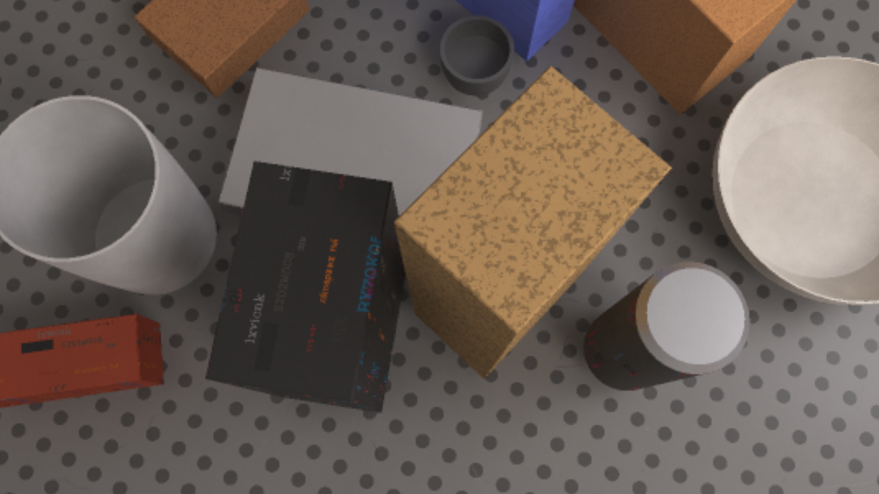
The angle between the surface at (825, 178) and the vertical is 90 degrees.
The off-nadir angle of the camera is 15 degrees.
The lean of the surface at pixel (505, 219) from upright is 90 degrees.
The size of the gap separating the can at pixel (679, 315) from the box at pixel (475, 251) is 2.6 cm.
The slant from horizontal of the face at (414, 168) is 0 degrees.
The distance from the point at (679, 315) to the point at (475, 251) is 12.2 cm.
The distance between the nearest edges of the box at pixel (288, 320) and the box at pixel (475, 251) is 1.1 cm.
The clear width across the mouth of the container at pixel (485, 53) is 4.4 cm.
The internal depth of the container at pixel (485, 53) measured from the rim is 1.8 cm.
